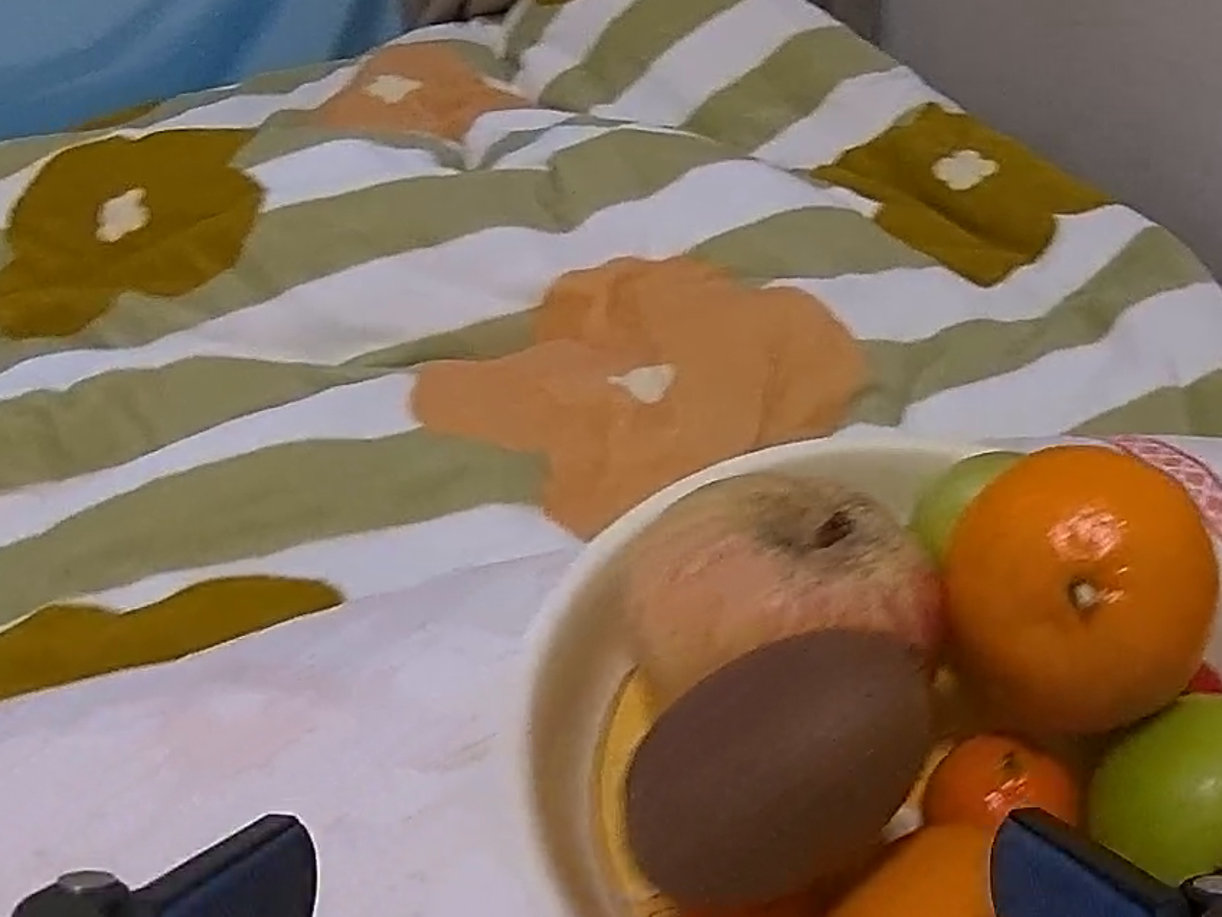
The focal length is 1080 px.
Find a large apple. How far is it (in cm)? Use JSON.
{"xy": [767, 568], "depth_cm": 22.1}
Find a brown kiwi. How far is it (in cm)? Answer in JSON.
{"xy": [774, 770], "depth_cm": 17.8}
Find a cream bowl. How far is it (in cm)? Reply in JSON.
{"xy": [561, 619], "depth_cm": 25.9}
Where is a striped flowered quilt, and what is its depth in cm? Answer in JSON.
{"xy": [169, 388], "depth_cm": 66.0}
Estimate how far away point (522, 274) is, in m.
0.726
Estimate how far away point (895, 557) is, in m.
0.229
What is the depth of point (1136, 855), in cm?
20.5
